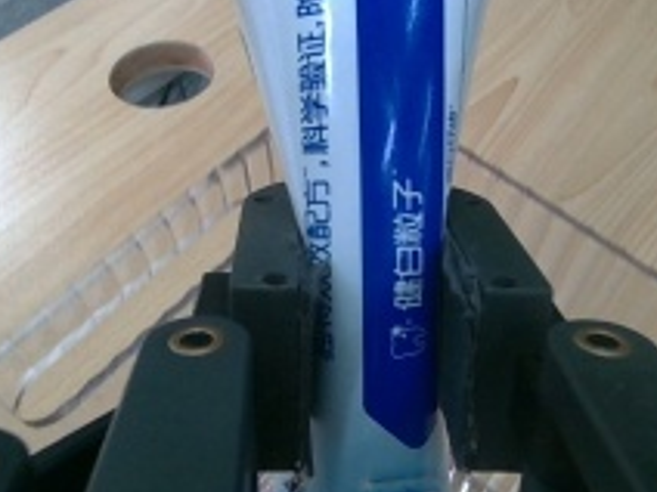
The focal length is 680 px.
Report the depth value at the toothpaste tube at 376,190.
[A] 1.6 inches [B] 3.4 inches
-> [B]
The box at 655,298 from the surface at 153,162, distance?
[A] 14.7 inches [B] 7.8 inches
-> [B]
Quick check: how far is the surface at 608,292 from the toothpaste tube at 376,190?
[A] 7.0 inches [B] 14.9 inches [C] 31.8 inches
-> [A]
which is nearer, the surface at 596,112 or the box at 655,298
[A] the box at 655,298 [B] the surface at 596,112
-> [A]
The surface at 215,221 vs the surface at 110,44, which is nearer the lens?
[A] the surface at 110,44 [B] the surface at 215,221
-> [B]
